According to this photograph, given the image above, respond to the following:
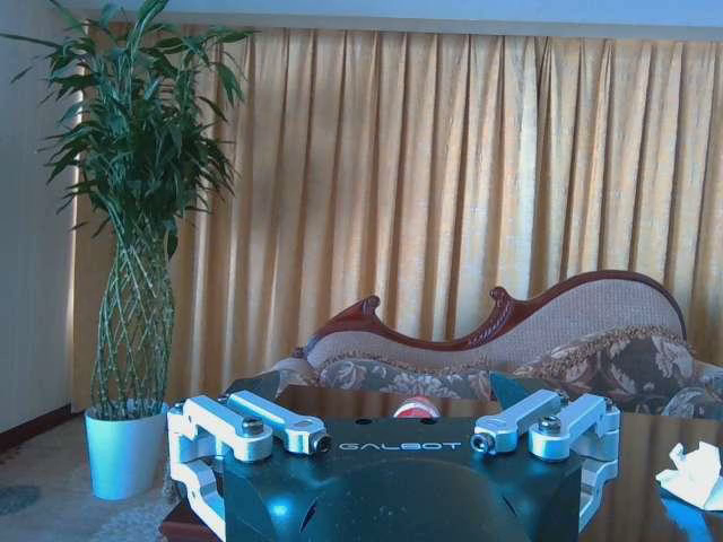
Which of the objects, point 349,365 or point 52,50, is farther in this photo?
point 52,50

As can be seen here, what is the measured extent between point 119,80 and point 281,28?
1108 millimetres

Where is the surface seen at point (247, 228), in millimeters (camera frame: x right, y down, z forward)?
(-668, -274, 2582)

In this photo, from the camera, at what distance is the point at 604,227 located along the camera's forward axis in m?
2.496

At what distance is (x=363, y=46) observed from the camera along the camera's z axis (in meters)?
2.509

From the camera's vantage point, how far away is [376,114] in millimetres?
2528

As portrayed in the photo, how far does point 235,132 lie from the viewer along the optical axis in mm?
2567

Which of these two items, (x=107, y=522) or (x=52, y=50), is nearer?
(x=107, y=522)

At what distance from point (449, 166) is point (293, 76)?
1.031 metres

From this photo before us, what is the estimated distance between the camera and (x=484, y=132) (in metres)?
2.464

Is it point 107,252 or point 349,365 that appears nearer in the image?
point 349,365

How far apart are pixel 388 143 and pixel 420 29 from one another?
2.113 ft

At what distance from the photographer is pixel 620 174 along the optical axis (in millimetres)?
2467

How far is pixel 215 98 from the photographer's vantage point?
8.391 feet

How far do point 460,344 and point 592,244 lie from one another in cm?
110.9

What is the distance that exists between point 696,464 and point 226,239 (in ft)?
7.985

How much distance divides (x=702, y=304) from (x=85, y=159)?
125.43 inches

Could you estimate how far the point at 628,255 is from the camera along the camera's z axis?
2477 millimetres

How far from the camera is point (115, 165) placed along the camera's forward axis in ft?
5.869

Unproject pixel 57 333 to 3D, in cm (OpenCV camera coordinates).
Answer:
(-175.5, 33.3, 253.0)

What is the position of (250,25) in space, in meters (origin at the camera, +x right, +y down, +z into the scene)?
(-0.631, -1.403, 2.473)
